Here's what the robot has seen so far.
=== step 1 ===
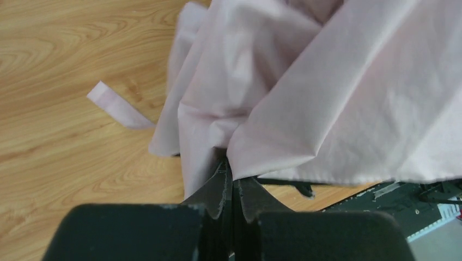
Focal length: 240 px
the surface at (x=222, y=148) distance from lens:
12 centimeters.
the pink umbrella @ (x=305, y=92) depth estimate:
11 centimeters.
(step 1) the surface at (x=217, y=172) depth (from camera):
11 centimeters.
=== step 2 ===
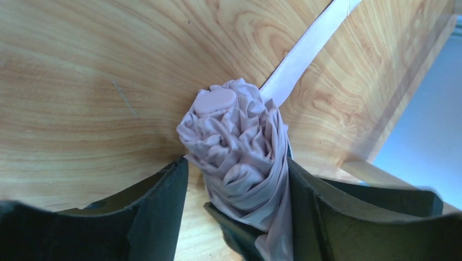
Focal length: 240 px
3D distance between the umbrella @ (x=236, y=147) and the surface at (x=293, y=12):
11 centimeters.
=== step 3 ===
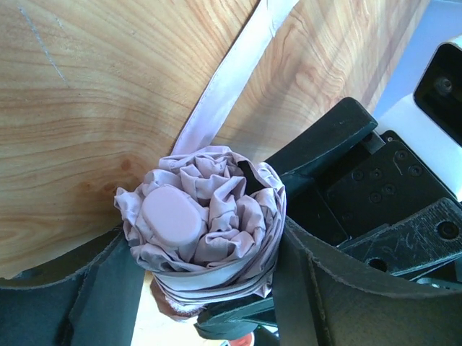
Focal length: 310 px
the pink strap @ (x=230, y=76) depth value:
16 centimeters.
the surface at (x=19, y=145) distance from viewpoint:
8 centimeters.
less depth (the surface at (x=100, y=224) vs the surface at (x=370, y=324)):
The surface at (x=370, y=324).
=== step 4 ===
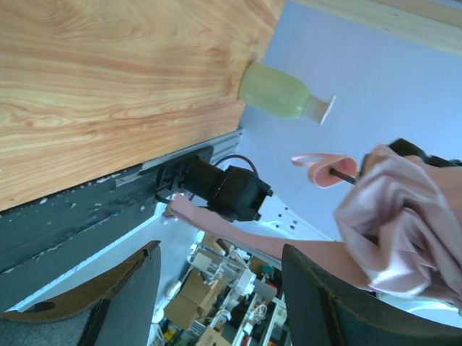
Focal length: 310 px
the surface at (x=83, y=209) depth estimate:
32 centimeters.
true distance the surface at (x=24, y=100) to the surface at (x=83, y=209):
14 centimeters.
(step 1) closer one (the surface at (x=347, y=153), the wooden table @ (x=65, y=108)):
The surface at (x=347, y=153).
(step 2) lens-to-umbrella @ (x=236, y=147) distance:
12 centimeters.
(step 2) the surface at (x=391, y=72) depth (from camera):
39 centimeters.
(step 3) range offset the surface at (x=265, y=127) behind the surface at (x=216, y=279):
13 centimeters.
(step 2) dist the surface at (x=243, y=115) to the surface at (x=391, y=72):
38 centimeters.
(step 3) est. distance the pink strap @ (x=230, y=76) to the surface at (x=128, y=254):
10 centimeters.
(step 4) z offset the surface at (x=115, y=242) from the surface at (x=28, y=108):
20 centimeters.
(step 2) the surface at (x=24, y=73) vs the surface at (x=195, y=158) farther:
The surface at (x=195, y=158).
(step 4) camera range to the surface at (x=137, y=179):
39 centimeters.
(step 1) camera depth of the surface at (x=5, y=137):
31 centimeters.
